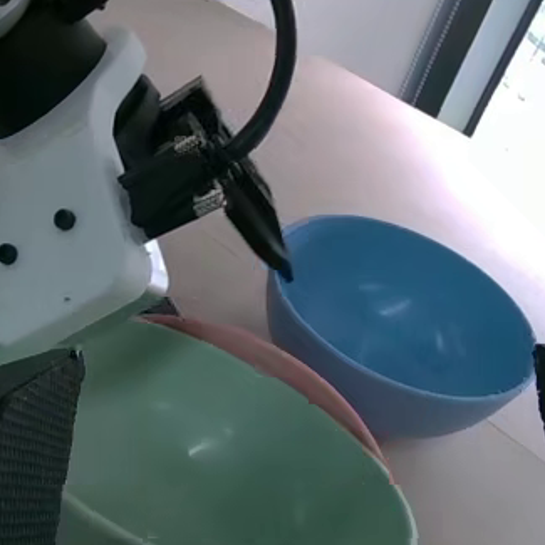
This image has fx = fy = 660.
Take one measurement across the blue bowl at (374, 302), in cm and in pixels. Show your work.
Actual size ≈ 12.6 cm
Endpoints: (291, 226), (494, 412)
Apparent size = √((494 - 291)² + (412 - 226)²) = 275 px
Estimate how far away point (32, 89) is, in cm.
19.4
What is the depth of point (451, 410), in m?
0.272
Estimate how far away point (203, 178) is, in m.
0.177
